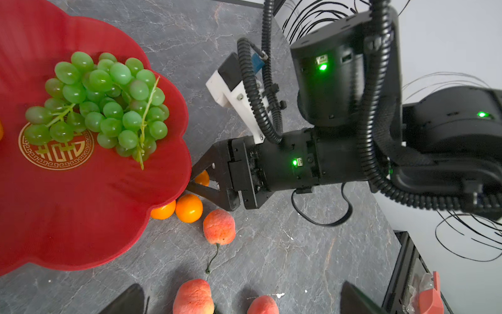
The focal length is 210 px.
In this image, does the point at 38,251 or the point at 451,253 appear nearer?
the point at 38,251

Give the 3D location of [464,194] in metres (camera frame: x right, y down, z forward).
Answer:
(0.126, 0.021, 0.128)

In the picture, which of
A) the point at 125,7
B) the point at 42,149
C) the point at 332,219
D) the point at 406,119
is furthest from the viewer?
the point at 332,219

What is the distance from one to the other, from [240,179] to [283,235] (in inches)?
7.55

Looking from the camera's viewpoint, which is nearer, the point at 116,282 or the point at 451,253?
the point at 116,282

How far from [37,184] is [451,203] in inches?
13.15

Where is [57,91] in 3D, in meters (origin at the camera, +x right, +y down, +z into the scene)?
(-0.194, -0.061, 0.210)

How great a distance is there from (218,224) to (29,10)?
0.916ft

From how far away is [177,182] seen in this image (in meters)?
0.23

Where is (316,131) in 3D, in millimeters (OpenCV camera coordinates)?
(59, -21, 197)

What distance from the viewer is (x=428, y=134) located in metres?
0.15

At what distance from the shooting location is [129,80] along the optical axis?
0.21 m

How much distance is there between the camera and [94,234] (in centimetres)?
17.8

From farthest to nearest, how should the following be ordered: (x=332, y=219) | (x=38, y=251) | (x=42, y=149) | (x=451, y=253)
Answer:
1. (x=451, y=253)
2. (x=332, y=219)
3. (x=42, y=149)
4. (x=38, y=251)

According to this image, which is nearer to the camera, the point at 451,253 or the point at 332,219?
the point at 332,219

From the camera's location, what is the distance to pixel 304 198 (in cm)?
40.9

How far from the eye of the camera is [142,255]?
221 mm

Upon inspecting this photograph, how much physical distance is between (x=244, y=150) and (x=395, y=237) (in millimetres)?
571

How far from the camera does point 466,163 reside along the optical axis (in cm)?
12.8

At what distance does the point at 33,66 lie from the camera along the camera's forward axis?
0.22 m

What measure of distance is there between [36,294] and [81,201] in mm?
79

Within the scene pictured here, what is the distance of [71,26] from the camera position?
22.9cm

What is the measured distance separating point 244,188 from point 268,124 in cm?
6.1
